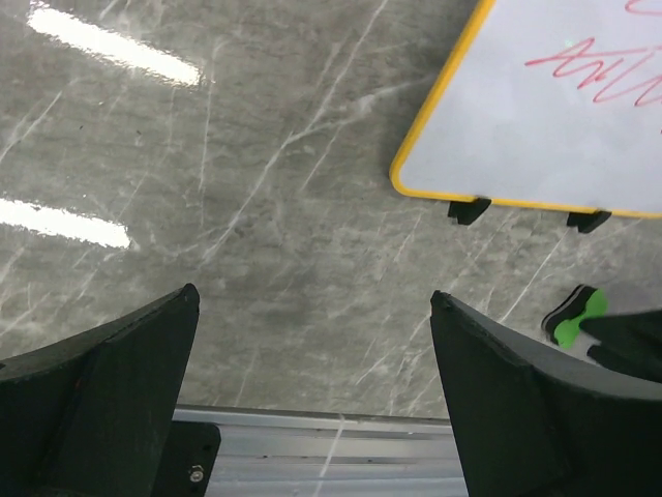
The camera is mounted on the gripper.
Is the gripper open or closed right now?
The gripper is open, with a wide gap between its two dark fingers.

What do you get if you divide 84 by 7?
12

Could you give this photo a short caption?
Robot gripper near a scribbled-on whiteboard

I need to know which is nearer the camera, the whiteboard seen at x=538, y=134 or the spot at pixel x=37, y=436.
The spot at pixel x=37, y=436 is in front.

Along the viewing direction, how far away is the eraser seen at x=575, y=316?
Roughly 42.7 cm from the viewpoint.

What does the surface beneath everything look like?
It is a shiny grey, marble-patterned surface with pale veins.

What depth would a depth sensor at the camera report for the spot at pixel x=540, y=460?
It's roughly 7.4 cm from the lens.

